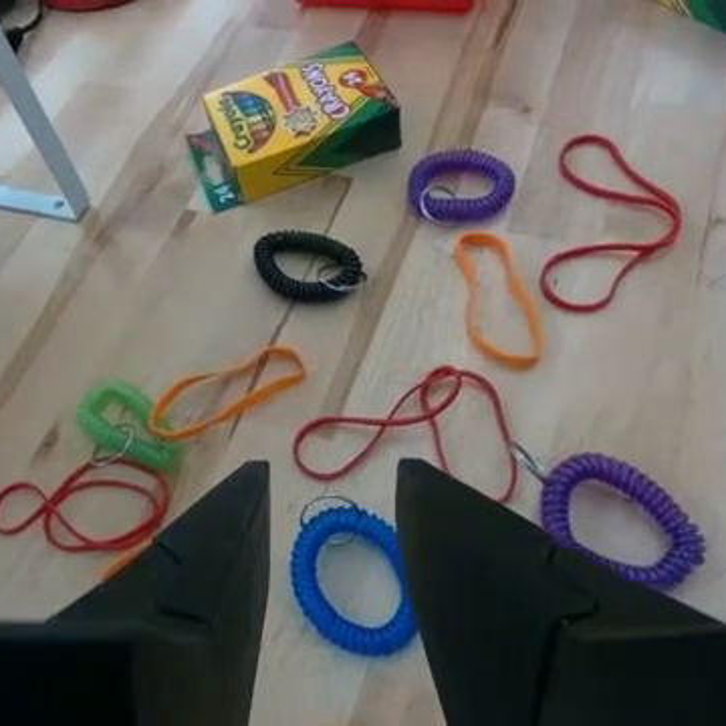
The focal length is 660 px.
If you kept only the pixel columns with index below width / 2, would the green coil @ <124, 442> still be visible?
yes
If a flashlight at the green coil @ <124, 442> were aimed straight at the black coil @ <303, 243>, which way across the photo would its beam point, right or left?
right
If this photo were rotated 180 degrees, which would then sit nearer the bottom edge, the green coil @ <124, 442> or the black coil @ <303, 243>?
the black coil
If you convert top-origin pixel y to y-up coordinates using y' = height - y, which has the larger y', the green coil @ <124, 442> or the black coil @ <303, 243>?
the black coil
